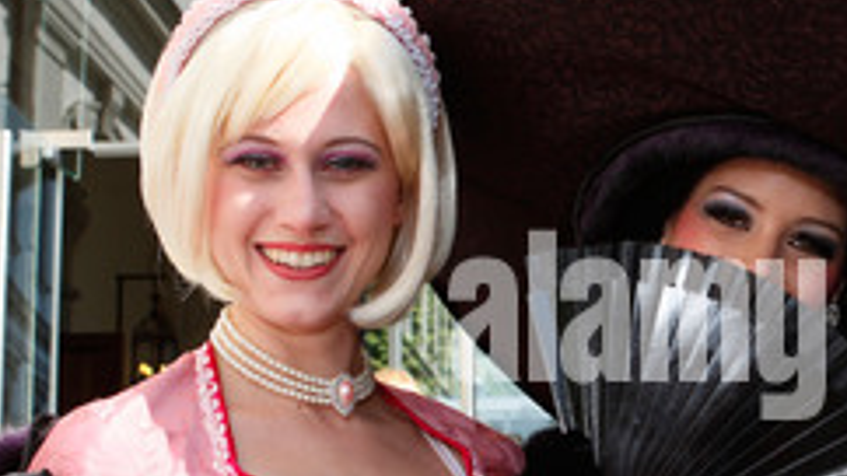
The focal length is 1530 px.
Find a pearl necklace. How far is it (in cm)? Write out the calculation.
Location: (288, 376)
Edges: (211, 341), (362, 400)
Size in pixels = √((362 - 211)² + (400 - 341)²) = 162 px
Actual size ≈ 11.4 cm
Depth = focal length × actual size / size in pixels = 1530 × 11.4 / 162 = 107.7 cm
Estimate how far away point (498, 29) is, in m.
1.249
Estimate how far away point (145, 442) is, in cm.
98.2
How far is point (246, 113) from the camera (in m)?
1.011
